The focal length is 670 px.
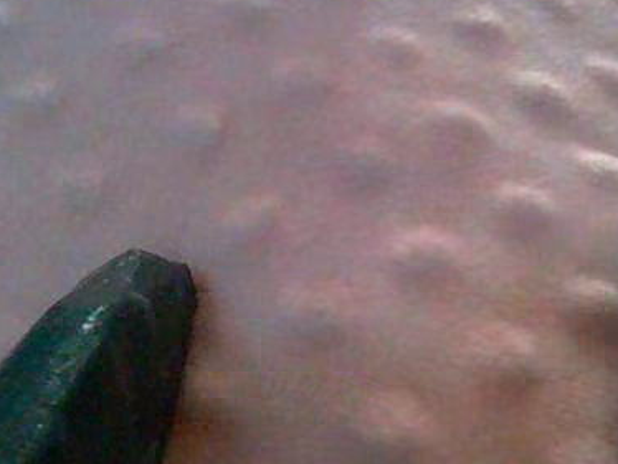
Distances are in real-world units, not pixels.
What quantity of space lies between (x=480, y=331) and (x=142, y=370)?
1.86 inches

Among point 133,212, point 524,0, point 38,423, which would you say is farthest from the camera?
point 524,0

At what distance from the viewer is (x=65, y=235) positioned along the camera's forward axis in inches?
4.11

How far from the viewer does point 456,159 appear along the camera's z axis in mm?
110

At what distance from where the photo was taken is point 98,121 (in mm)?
116

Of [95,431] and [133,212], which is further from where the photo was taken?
[133,212]

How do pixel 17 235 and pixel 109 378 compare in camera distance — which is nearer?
pixel 109 378

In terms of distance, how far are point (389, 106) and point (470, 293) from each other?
3.4 centimetres

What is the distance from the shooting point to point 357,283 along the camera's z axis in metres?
0.100

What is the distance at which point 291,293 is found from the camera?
3.93 inches

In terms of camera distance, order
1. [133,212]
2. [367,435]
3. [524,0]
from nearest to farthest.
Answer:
[367,435], [133,212], [524,0]

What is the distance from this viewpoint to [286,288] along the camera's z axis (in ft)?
0.329

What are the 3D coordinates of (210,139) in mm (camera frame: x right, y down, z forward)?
(-16, -15, 114)

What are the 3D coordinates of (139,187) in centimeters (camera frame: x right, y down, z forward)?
(-2.7, -0.7, 11.1)

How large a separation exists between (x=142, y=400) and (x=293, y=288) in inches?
1.13

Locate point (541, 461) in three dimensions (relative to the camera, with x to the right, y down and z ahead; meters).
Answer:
(0.031, 0.031, 0.087)

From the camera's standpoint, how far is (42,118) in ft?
0.381

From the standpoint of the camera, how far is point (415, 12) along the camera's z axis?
125mm

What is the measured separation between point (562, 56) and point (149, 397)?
9.8 cm

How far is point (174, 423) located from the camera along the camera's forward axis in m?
0.092

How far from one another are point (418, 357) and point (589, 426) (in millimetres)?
26

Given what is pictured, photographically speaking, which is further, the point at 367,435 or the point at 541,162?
the point at 541,162
